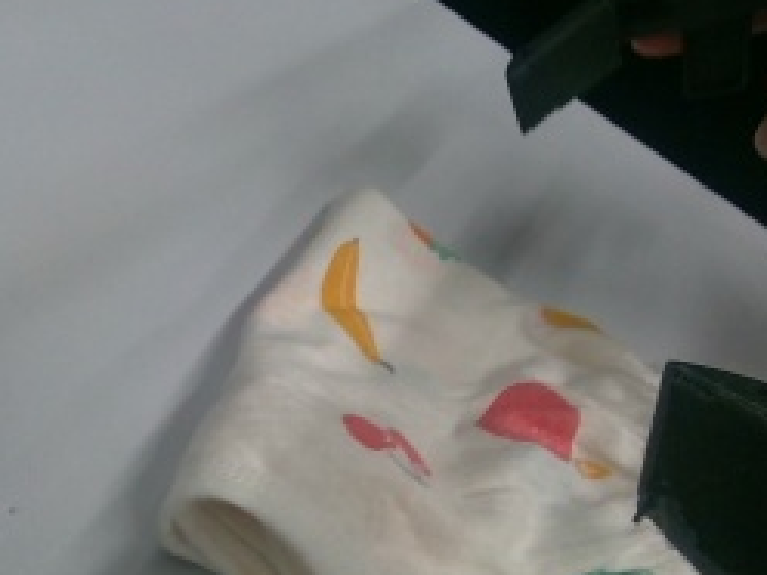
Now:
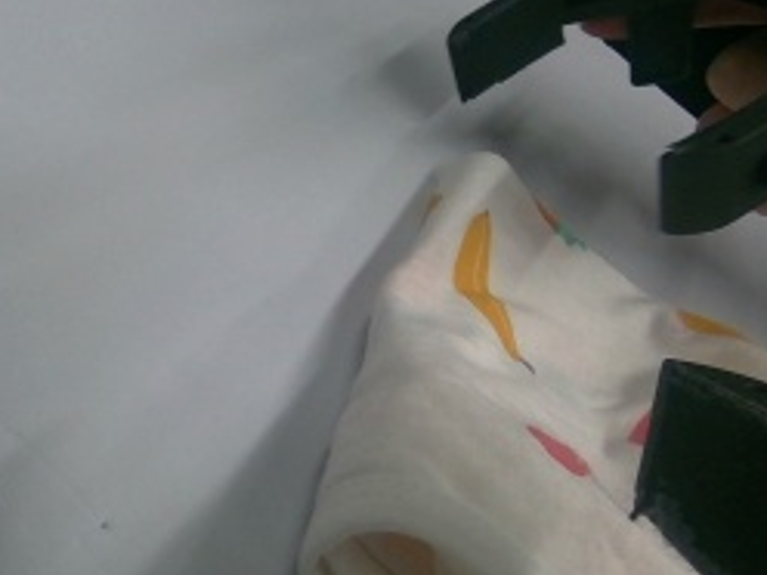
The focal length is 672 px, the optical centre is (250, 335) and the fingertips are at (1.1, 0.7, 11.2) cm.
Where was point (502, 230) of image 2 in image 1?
[372, 253]
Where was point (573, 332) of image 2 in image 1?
[440, 335]
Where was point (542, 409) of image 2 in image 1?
[388, 402]
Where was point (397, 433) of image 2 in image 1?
[225, 425]
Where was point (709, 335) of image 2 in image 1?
[564, 328]
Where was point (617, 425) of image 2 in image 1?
[469, 411]
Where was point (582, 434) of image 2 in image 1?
[433, 420]
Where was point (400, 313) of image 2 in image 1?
[258, 332]
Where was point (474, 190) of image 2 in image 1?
[345, 221]
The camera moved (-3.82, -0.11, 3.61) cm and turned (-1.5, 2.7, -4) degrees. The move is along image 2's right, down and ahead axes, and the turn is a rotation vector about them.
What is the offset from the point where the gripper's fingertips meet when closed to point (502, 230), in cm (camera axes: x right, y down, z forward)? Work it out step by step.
Same point in image 1: (372, 253)
Lens distortion: small
Without the rotation = (372, 253) rotated by (1.5, -2.7, 4) degrees = (346, 243)
Disparity in x = 346 - 502 = -156 px
Pixels from centre = 346 - 250 = 96 px
Depth = (focal length · move right - pixels from centre · move ahead) / disparity = (672 · (-3.82) - 96 · 3.61) / (-156) = (-2567.04 - 346.56) / (-156) = -2913.6 / (-156) = 18.7 cm
Right of the camera = (x - centre x) · depth / focal length = (502 - 250) · 18.7 / 672 = 7.0 cm
Down from the camera = (y - centre y) · depth / focal length = (230 - 335) · 18.7 / 672 = -2.9 cm
Offset = (right, down, depth) - fingertips = (7.0, -2.9, 18.7) - (1.1, 0.7, 11.2) = (5.9, -3.6, 7.5) cm
Between the fingers? no
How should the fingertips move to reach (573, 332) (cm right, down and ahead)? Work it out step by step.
Same point in image 1: (440, 335)
Lens distortion: small
Without the rotation = (440, 335) rotated by (1.5, -2.7, 4) degrees = (406, 330)
Disparity in x = 406 - 573 = -167 px
Pixels from centre = 406 - 250 = 156 px
Depth = (focal length · move right - pixels from centre · move ahead) / disparity = (672 · (-3.82) - 156 · 3.61) / (-167) = (-2567.04 - 563.16) / (-167) = -3130.2 / (-167) = 18.7 cm
Right of the camera = (x - centre x) · depth / focal length = (573 - 250) · 18.7 / 672 = 9.0 cm
Down from the camera = (y - centre y) · depth / focal length = (332 - 335) · 18.7 / 672 = -0.1 cm
Offset = (right, down, depth) - fingertips = (9.0, -0.1, 18.7) - (1.1, 0.7, 11.2) = (7.9, -0.8, 7.5) cm
Between the fingers? no
